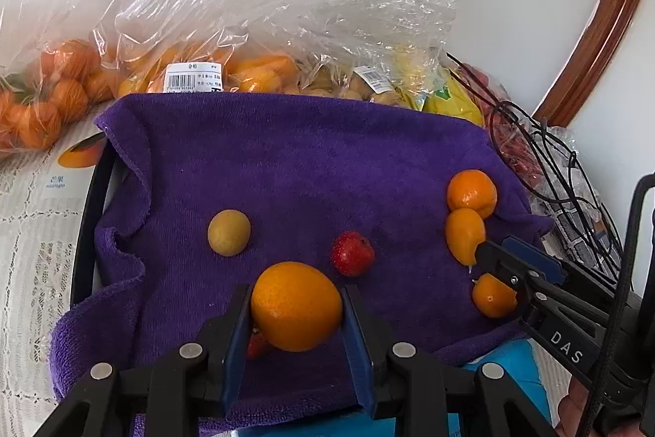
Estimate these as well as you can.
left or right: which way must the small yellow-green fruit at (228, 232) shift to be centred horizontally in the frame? right
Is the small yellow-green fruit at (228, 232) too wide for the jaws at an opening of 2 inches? Nope.
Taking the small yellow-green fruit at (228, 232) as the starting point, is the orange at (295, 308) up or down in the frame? down
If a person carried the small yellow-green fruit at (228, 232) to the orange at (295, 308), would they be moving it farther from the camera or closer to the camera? closer
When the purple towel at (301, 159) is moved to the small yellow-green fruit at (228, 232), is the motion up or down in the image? down
